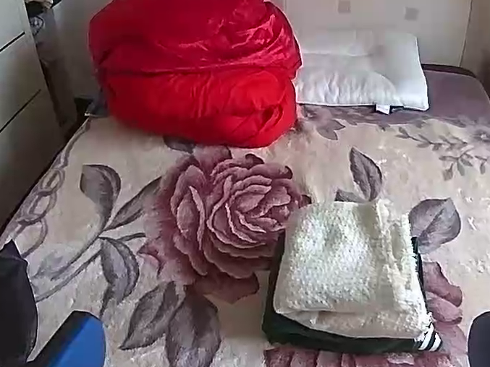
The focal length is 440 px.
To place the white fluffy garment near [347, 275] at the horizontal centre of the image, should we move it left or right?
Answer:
Left.
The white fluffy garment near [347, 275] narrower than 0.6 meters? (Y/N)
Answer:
Y.
